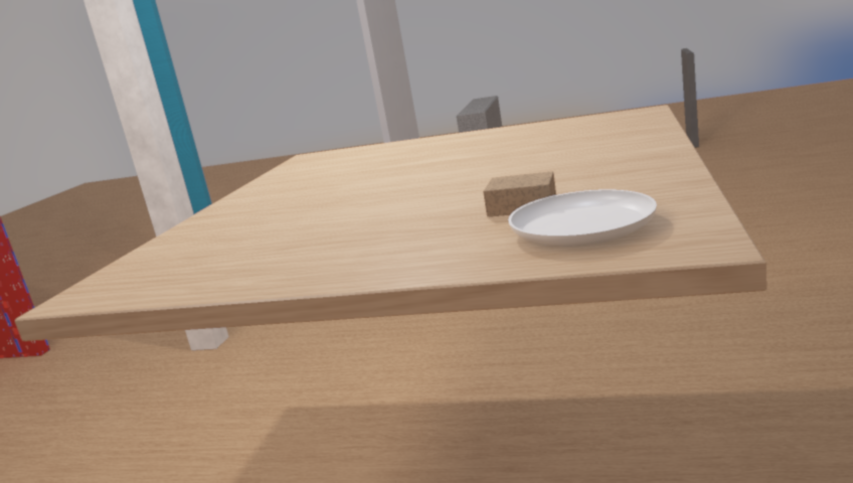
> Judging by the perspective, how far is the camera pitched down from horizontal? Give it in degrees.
18 deg
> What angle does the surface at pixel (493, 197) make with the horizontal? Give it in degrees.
90 deg
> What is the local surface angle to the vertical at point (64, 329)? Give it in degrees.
0 deg
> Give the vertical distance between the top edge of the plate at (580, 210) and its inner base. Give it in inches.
0.6 in
